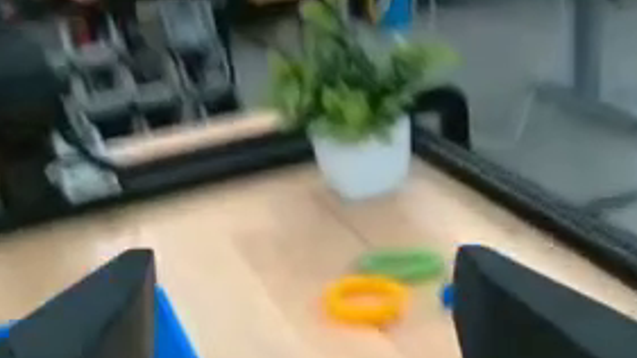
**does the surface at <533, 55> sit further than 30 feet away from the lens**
no

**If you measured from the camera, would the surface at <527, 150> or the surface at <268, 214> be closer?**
the surface at <268, 214>

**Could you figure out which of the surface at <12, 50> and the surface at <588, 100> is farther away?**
the surface at <588, 100>

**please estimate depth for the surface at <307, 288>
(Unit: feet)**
~1.7 feet

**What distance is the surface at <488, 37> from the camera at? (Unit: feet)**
~14.1 feet

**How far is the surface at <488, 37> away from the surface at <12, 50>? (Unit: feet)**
~13.0 feet

